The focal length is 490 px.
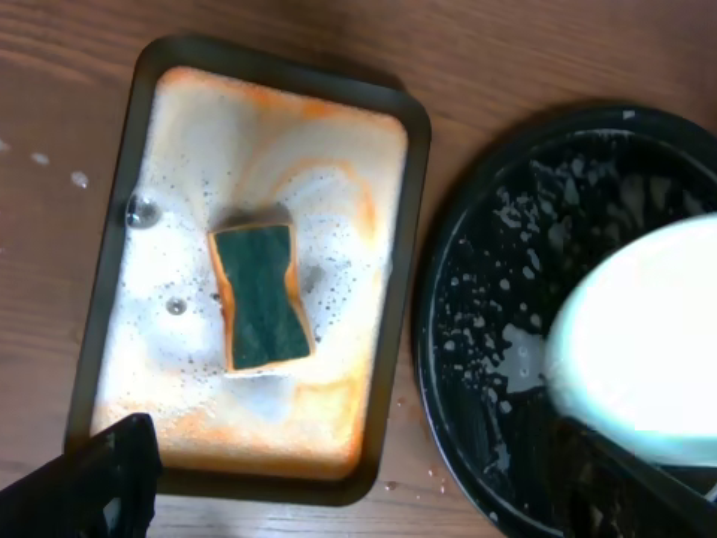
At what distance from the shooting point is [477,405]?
14.36 inches

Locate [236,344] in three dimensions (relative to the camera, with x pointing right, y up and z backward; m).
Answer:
(-0.076, -0.047, -0.301)

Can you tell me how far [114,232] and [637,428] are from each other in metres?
0.384

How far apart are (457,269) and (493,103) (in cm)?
13.4

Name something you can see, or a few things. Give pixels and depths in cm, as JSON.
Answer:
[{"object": "sponge", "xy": [262, 292], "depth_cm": 30.2}, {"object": "tray", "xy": [468, 359], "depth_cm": 36.4}, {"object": "plate", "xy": [707, 329], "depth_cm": 33.3}]

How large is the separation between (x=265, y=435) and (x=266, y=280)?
10.5 cm

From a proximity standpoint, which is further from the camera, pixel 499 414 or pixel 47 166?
pixel 499 414

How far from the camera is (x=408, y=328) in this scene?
1.173 ft

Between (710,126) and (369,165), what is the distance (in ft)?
1.036

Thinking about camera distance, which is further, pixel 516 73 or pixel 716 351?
pixel 516 73

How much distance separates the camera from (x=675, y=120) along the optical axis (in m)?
0.394

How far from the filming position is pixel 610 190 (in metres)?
0.395

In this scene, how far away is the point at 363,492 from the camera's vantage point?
12.76 inches

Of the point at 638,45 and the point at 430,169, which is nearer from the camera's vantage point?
the point at 430,169

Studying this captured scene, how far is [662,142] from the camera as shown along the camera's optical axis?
402 millimetres

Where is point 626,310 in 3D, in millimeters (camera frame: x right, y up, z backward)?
(186, -29, -338)

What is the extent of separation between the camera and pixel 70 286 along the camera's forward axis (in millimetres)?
304

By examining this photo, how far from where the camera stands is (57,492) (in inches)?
2.54
